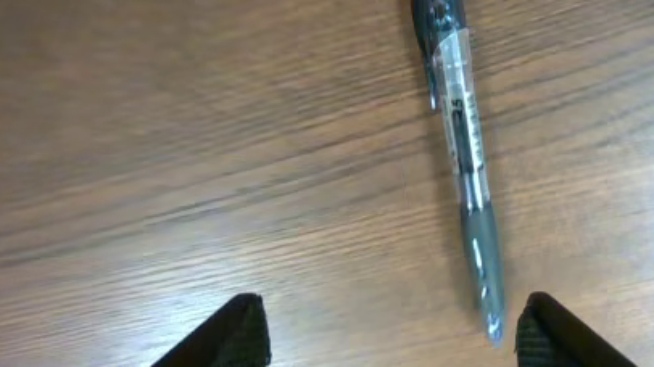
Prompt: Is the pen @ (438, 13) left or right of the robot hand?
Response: right

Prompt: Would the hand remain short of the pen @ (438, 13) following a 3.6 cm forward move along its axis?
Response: yes

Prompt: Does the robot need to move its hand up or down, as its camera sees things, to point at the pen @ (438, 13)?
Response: up

